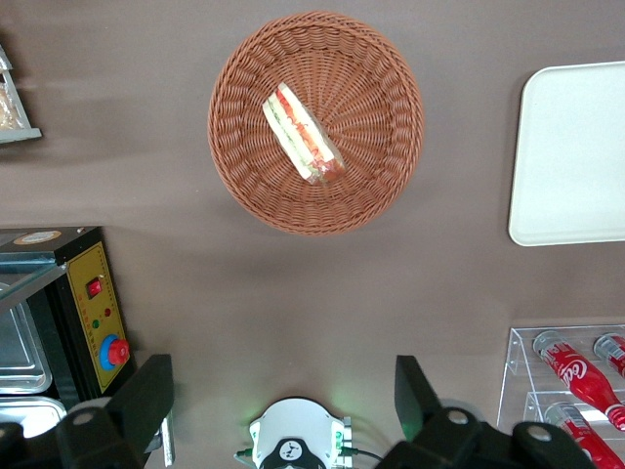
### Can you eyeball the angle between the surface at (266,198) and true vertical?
About 35°.

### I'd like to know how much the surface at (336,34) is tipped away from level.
About 67°.

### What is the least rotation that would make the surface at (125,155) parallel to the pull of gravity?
About 90°.

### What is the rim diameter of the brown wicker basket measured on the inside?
About 273 millimetres.

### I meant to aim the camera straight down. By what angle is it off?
About 20°.

